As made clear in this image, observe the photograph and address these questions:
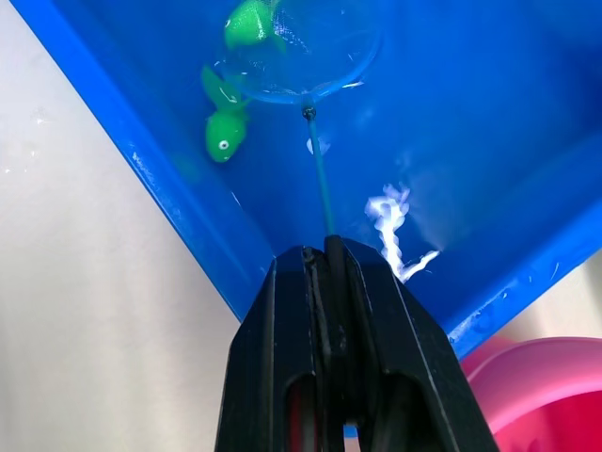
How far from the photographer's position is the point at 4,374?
7.11 inches

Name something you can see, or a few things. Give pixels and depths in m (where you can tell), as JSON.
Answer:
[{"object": "green toy fish", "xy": [248, 22], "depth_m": 0.157}, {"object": "thin-handled round net", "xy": [307, 66]}, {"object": "shallow blue plastic tub", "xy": [163, 201], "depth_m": 0.100}]

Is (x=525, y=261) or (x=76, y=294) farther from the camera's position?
(x=76, y=294)

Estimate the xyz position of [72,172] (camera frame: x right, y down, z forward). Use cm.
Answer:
(-11.7, -2.6, 18.7)

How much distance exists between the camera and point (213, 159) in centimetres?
16.2

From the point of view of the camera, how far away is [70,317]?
18.1 centimetres

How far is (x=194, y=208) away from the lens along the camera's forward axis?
0.329 ft

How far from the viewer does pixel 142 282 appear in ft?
0.592

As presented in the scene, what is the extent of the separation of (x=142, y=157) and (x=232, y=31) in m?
0.087

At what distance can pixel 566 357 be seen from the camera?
0.105 metres

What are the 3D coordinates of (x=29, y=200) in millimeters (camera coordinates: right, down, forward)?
(-141, -12, 188)

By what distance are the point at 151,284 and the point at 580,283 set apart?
0.687ft

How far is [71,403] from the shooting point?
7.01 inches

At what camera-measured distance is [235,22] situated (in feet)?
0.515

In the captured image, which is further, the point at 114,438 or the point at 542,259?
the point at 114,438

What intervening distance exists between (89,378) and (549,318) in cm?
22.6

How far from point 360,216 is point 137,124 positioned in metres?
0.099
